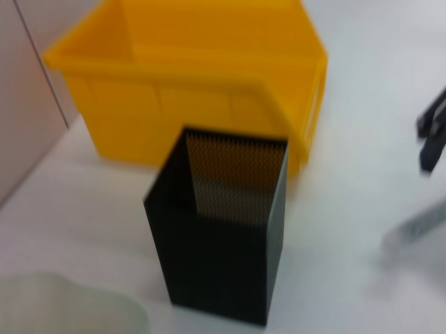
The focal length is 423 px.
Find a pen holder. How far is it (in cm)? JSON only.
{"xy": [223, 243], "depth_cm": 24.3}
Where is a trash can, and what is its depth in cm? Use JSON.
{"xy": [174, 91], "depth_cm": 33.5}
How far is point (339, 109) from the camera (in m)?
0.445
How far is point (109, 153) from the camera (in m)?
0.418
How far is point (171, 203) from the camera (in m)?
0.272
